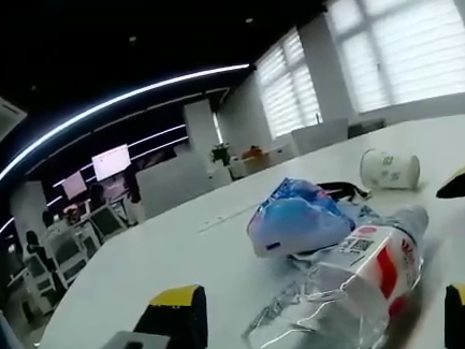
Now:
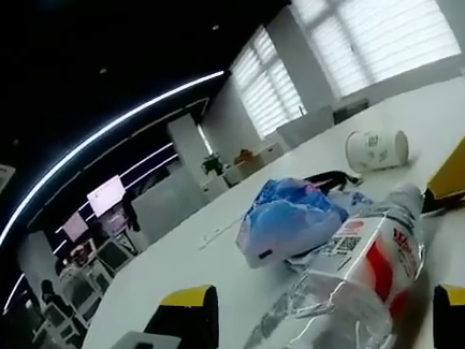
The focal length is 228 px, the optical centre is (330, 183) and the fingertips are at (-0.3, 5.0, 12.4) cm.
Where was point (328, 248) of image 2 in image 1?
[341, 247]
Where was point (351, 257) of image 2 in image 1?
[363, 256]
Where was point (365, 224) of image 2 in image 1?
[378, 231]
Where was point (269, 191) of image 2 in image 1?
[287, 188]
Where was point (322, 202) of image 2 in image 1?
[334, 208]
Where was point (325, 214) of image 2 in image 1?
[336, 219]
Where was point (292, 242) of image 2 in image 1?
[302, 239]
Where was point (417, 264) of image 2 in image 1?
[416, 275]
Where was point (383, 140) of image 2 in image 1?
[398, 161]
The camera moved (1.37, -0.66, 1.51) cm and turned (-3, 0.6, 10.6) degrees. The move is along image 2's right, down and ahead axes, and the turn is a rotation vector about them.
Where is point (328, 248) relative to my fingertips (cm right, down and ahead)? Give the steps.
In image 1: (341, 247)
Lens distortion: small
Without the rotation = (341, 247) rotated by (3, -0.6, -10.6) degrees = (349, 231)
Parallax in x = 349 - 328 = 21 px
Pixels from centre = 349 - 330 = 19 px
Depth = (focal length · move right - pixels from centre · move ahead) / parallax = (228 · 1.37 - 19 · 1.51) / 21 = (312.36 - 28.69) / 21 = 283.67 / 21 = 13.5 cm
Right of the camera = (x - centre x) · depth / focal length = (328 - 330) · 13.5 / 228 = -0.1 cm
Down from the camera = (y - centre y) · depth / focal length = (248 - 183) · 13.5 / 228 = 3.8 cm
Offset = (right, down, depth) - fingertips = (-0.1, 3.8, 13.5) - (-0.3, 5.0, 12.4) = (0.2, -1.2, 1.1) cm
Would the fingertips close on that exact spot? maybe
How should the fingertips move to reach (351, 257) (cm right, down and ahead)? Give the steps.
In image 1: (363, 256)
Lens distortion: small
Without the rotation = (363, 256) rotated by (3, -0.6, -10.6) degrees = (372, 236)
Parallax in x = 372 - 351 = 21 px
Pixels from centre = 372 - 330 = 42 px
Depth = (focal length · move right - pixels from centre · move ahead) / parallax = (228 · 1.37 - 42 · 1.51) / 21 = (312.36 - 63.42) / 21 = 248.94 / 21 = 11.9 cm
Right of the camera = (x - centre x) · depth / focal length = (351 - 330) · 11.9 / 228 = 1.1 cm
Down from the camera = (y - centre y) · depth / focal length = (257 - 183) · 11.9 / 228 = 3.9 cm
Offset = (right, down, depth) - fingertips = (1.1, 3.9, 11.9) - (-0.3, 5.0, 12.4) = (1.4, -1.1, -0.5) cm
Would the fingertips close on that exact spot? maybe
